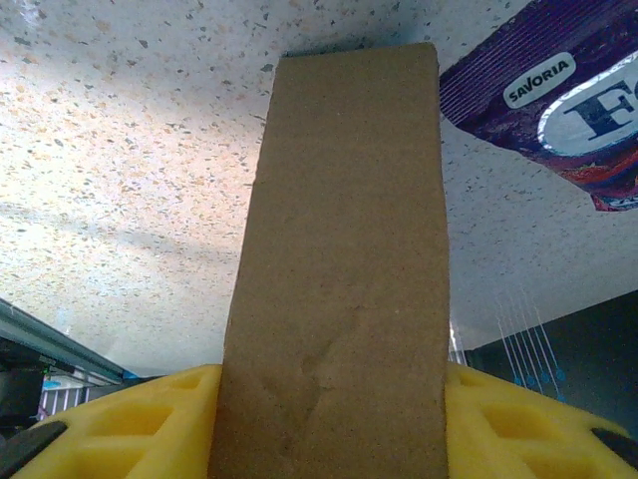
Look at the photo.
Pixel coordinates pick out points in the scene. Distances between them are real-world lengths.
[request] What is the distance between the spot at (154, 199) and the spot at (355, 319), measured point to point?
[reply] Approx. 157 mm
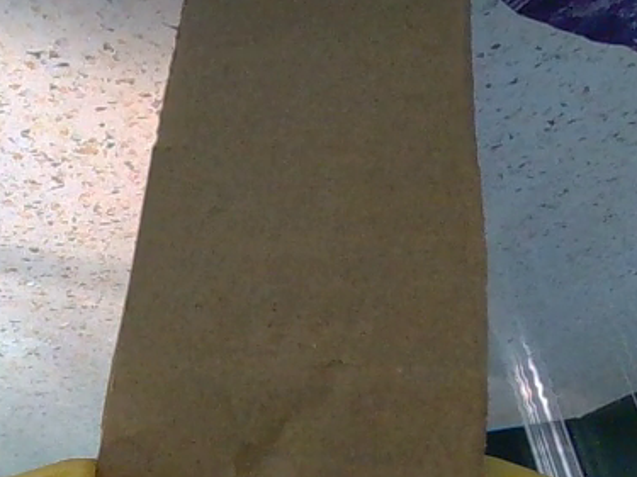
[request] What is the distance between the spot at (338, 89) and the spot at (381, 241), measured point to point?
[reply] Approx. 25 mm
